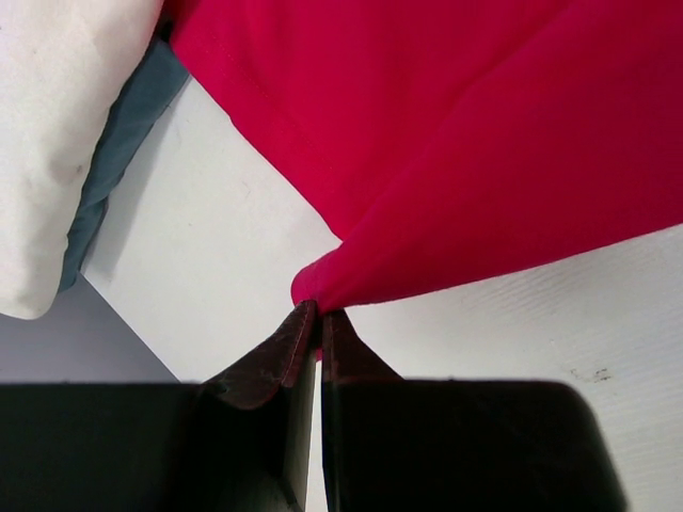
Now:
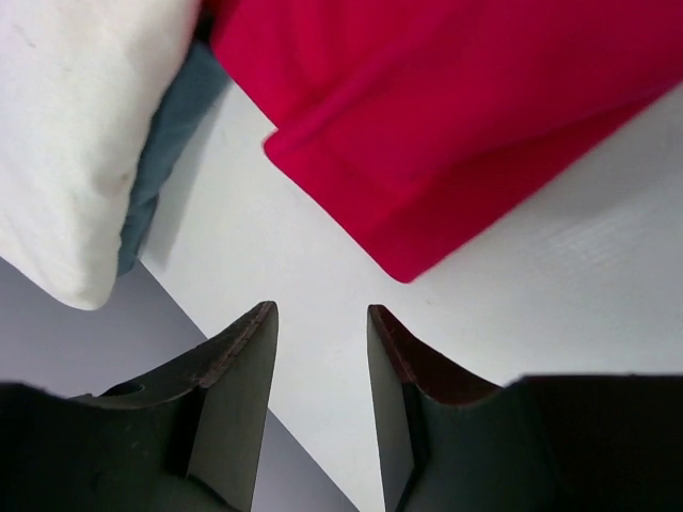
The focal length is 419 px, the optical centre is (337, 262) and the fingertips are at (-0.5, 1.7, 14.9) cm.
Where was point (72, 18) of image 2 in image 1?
[42, 3]
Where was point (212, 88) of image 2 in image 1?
[170, 85]
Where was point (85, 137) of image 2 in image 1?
[46, 119]
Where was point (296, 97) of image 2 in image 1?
[247, 90]
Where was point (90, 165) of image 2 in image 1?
[47, 149]
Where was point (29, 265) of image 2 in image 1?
out of view
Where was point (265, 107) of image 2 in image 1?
[220, 99]
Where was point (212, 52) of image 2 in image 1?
[172, 49]
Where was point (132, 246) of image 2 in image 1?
[78, 255]
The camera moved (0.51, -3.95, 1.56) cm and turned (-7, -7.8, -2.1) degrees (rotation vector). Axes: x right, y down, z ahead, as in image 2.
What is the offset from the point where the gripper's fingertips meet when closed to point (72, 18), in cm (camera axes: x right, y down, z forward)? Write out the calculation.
Match in image 1: (42, 3)
Lens distortion: small
Without the rotation = (42, 3) rotated by (7, 7.8, 2.1) degrees = (110, -58)
Disparity in y = -58 - 18 = -76 px
Pixels from centre = -58 - 262 = -320 px
Depth = (focal length * move down - pixels from centre * move ahead) / disparity = (419 * (-3.95) - (-320) * 1.56) / (-76) = (-1655.05 - (-499.2)) / (-76) = -1155.85 / (-76) = 15.2 cm
Right of the camera: about -9.7 cm
Down from the camera: about -9.0 cm
From the fingertips = (right, down, depth) - fingertips = (-9.7, -9.0, 15.2) - (-0.5, 1.7, 14.9) = (-9.2, -10.7, 0.3) cm
Is that point where the fingertips would close? no
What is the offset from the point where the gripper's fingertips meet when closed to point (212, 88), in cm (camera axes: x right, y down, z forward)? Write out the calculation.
Match in image 1: (170, 85)
Lens distortion: small
Without the rotation = (170, 85) rotated by (7, 7.8, 2.1) degrees = (233, 25)
Disparity in y = 25 - 88 = -63 px
Pixels from centre = 25 - 262 = -237 px
Depth = (focal length * move down - pixels from centre * move ahead) / disparity = (419 * (-3.95) - (-237) * 1.56) / (-63) = (-1655.05 - (-369.72)) / (-63) = -1285.33 / (-63) = 20.4 cm
Right of the camera: about -6.1 cm
Down from the camera: about -8.7 cm
From the fingertips = (right, down, depth) - fingertips = (-6.1, -8.7, 20.4) - (-0.5, 1.7, 14.9) = (-5.6, -10.4, 5.5) cm
Is that point where the fingertips would close? no
